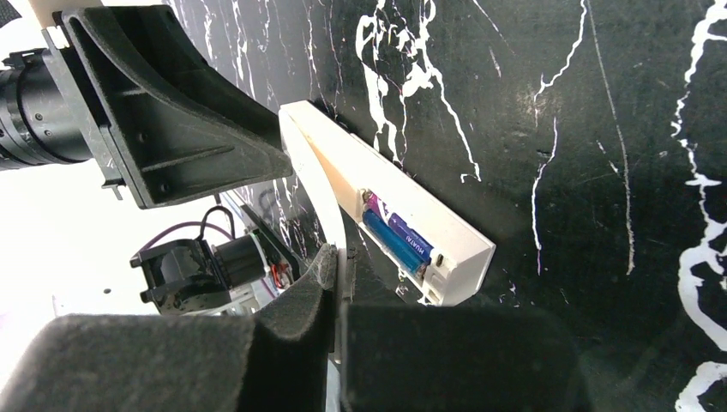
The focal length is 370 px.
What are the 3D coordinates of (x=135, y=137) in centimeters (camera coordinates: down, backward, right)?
(-3.8, -19.5, -12.1)

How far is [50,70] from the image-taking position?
0.588 feet

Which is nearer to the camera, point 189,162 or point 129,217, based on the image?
point 189,162

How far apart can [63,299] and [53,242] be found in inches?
12.48

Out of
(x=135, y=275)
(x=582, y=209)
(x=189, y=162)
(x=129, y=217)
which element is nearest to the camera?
(x=582, y=209)

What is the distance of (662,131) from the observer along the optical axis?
8.5cm

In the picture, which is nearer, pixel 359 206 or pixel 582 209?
pixel 582 209

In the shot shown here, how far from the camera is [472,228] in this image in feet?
0.472

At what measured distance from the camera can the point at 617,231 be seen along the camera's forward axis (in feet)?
0.331

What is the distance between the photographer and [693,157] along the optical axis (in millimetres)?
81

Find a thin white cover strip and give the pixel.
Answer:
(320, 190)

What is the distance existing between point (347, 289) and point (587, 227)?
72mm

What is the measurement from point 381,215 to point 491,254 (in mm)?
48

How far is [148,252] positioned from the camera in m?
0.419

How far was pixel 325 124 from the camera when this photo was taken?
0.209m

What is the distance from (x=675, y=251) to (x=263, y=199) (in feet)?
1.306

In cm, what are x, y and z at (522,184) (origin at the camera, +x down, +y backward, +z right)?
(-0.8, -12.2, 5.2)

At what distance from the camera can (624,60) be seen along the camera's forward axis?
0.086 metres
